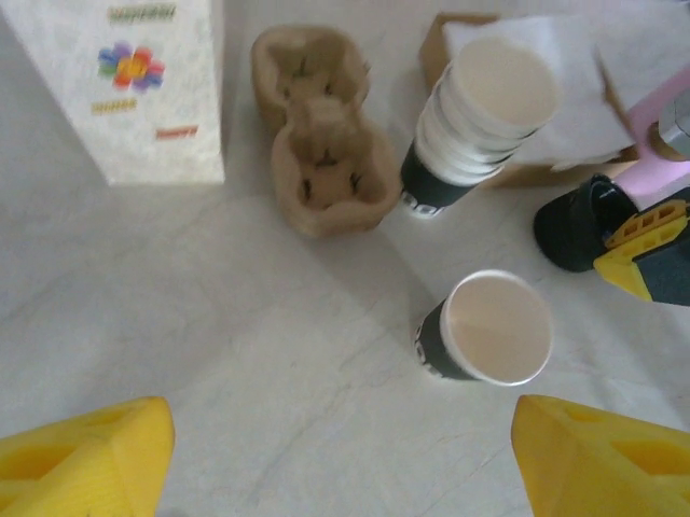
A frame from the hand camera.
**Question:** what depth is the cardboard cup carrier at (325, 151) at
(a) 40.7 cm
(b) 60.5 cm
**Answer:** a

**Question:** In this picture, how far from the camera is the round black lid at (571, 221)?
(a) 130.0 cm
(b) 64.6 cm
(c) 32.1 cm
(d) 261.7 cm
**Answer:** c

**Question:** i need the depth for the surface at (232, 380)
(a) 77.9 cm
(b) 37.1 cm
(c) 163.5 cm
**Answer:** b

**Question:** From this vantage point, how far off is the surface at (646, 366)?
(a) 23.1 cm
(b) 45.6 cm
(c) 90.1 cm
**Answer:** b

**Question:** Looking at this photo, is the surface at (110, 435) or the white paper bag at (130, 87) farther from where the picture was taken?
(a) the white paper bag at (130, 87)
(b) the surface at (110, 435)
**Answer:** a

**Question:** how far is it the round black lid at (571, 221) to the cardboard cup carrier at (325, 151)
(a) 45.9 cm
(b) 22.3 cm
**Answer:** b

